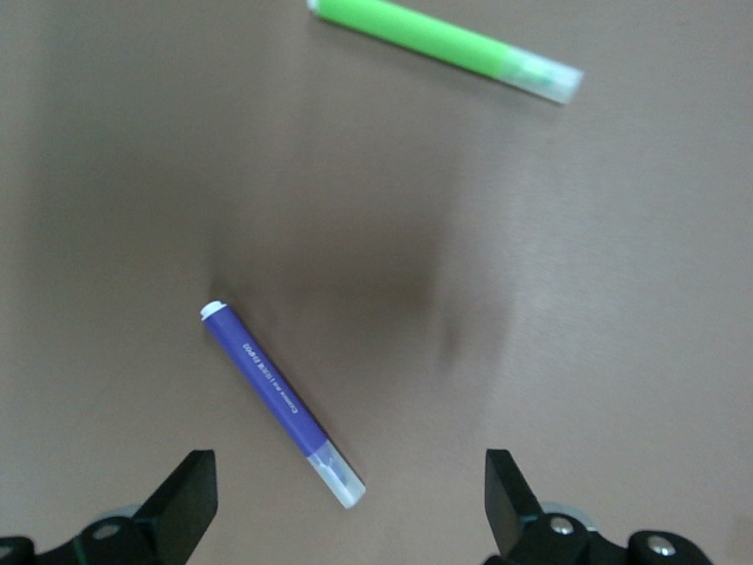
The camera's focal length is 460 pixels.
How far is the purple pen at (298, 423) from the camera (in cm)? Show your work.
Real span ≈ 13.6 cm
Edge pixels: (208, 303), (357, 500)
Apparent span = √((357 − 208)² + (500 − 303)²) = 247 px
Distance = focal length × real span ÷ apparent span = 460 × 13.6 ÷ 247 = 25.3 cm
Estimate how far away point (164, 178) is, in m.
0.243
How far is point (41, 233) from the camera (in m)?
0.254
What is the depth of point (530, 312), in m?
0.231
